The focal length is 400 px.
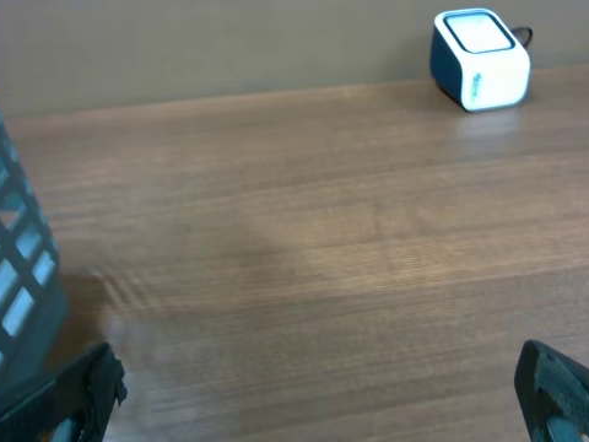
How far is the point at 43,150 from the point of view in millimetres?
498

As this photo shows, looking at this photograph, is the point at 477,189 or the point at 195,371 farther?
the point at 477,189

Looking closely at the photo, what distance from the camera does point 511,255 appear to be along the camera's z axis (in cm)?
29.7

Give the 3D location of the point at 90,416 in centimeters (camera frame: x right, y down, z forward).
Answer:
(-4.4, 4.2, 8.7)

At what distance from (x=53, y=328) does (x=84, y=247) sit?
0.10 m

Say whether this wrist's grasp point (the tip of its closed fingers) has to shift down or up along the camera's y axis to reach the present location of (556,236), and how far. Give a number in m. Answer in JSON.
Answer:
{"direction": "up", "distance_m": 0.022}

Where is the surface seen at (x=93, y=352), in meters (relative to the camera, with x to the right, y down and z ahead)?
(-0.044, 0.029, 0.090)

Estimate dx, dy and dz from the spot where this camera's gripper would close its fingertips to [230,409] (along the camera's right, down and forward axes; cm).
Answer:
(-4.2, 7.4, 13.4)

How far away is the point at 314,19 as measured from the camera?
21.18 inches

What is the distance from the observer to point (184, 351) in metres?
0.26

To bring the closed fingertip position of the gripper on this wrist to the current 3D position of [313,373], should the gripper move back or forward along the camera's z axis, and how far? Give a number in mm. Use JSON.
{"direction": "forward", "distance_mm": 145}

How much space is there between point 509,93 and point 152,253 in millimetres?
447

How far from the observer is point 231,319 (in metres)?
0.28

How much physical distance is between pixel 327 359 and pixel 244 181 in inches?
8.53

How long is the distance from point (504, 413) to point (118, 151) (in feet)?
1.51

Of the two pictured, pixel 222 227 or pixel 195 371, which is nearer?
pixel 195 371

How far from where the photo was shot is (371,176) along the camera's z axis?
39.6 cm

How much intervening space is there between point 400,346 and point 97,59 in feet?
1.79

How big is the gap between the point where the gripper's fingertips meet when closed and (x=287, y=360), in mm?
164

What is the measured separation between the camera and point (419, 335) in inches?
9.95

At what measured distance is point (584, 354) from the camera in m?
0.23

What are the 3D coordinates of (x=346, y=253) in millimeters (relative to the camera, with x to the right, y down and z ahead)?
(42, 26, 316)

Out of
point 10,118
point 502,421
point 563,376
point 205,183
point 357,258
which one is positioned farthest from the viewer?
point 10,118

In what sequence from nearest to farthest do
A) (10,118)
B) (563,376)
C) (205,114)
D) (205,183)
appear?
1. (563,376)
2. (205,183)
3. (205,114)
4. (10,118)

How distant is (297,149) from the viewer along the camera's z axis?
0.45 meters

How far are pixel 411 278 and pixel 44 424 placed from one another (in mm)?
254

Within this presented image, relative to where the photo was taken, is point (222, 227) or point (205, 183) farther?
point (205, 183)
